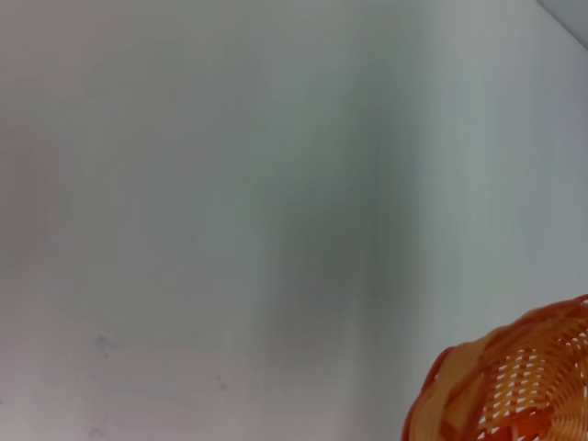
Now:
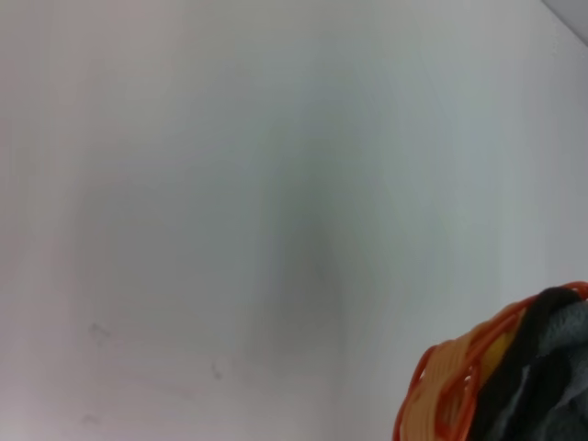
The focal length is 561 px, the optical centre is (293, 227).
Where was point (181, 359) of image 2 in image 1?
[190, 373]
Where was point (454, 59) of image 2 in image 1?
[459, 70]
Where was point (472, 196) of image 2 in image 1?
[479, 206]
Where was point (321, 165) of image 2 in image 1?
[327, 178]
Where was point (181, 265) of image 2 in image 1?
[190, 278]
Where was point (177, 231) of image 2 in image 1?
[186, 245]
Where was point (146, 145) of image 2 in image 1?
[155, 160]
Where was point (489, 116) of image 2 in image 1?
[494, 126]
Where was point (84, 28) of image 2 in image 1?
[94, 47]
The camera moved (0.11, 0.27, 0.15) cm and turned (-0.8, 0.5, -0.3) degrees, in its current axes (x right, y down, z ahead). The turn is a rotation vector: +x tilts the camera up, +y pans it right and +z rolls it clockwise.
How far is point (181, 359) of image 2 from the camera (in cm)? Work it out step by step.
Match in image 1: (190, 373)
Lens distortion: small
Without the rotation = (190, 373) rotated by (0.8, -0.5, 0.3) degrees = (185, 364)
Disparity in y = 364 - 359 = 5 px, too small to triangulate
Depth: about 25.2 cm
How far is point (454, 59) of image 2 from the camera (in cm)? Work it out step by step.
Match in image 1: (459, 70)
Lens distortion: small
Without the rotation = (459, 70) rotated by (0.8, -0.5, 0.3) degrees = (455, 63)
Disparity in y = 63 - 59 = 4 px, too small to triangulate
Depth: about 42.3 cm
